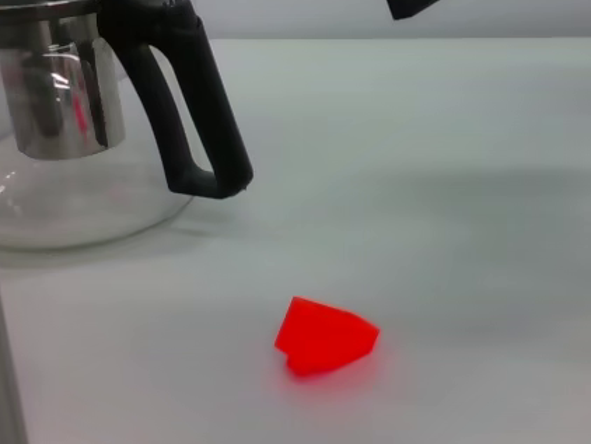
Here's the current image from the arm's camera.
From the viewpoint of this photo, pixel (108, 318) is 35.0 cm away.
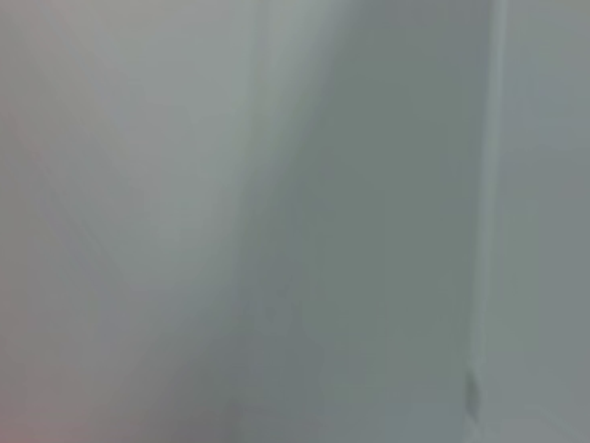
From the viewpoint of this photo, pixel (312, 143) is 71.1 cm away.
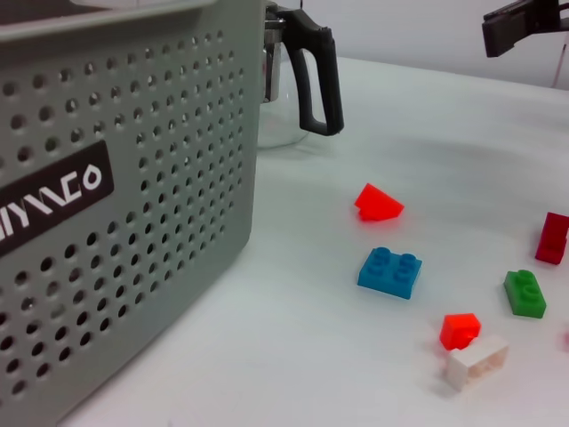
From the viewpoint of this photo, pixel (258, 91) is 29.8 cm away.
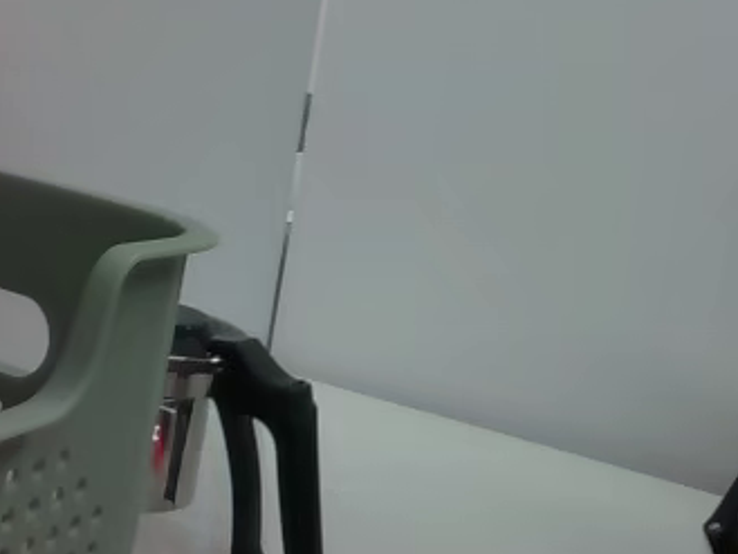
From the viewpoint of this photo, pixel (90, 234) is 41.6 cm away.
